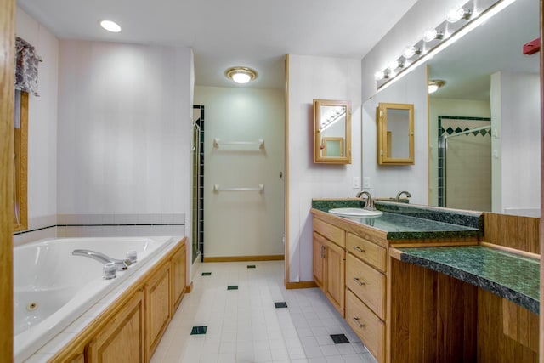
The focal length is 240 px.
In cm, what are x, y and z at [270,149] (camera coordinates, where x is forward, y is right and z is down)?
(332, -2, -45)

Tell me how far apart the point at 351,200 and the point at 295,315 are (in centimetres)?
121

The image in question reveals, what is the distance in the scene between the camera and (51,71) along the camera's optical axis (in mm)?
2141

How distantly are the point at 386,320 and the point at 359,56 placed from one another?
2412 millimetres

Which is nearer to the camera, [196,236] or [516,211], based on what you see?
[516,211]

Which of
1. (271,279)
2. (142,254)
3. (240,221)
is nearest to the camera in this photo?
(142,254)

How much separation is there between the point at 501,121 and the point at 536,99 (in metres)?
0.19

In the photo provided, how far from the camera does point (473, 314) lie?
1267mm

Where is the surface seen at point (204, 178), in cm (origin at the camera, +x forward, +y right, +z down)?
(321, -91, -5)

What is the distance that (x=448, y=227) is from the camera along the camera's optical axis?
132 centimetres

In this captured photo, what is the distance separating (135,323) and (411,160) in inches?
82.5

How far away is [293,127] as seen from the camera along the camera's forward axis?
2.45m

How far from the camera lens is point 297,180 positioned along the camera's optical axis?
96.1 inches

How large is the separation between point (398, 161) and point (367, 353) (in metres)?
1.44

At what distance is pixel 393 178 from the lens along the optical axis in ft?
6.77

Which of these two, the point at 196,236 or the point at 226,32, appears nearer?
the point at 226,32

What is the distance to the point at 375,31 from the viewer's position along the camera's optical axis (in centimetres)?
209

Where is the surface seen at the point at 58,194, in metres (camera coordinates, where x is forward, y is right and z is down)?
(2.21, -1.99, 0.12)

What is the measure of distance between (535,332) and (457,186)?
0.76m

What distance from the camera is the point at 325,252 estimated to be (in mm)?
2086

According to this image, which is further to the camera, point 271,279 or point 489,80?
point 271,279

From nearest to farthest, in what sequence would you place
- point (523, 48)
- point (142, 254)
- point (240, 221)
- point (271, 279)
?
point (523, 48)
point (142, 254)
point (271, 279)
point (240, 221)

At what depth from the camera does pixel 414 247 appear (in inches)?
47.1
